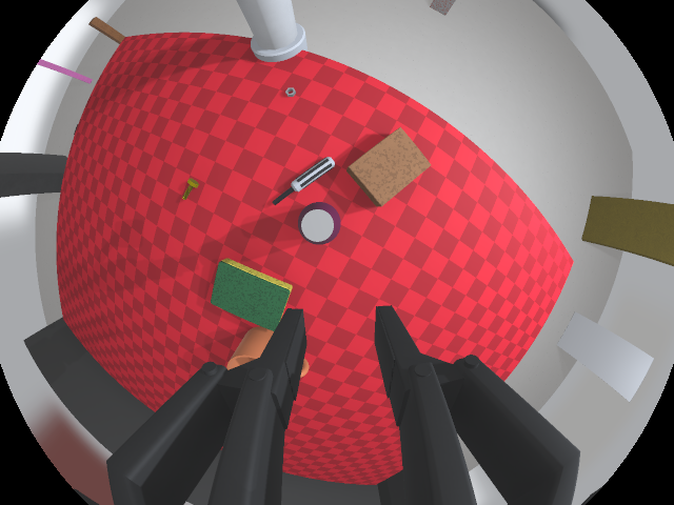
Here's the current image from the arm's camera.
the bolt at <193, 183> z-depth (inches): 10.4
the screwdriver at <308, 178> z-depth (inches): 10.7
point <470, 95> vs the bottle at <319, 223> farther: point <470, 95>
the sponge at <250, 294> observed depth (inches): 11.5
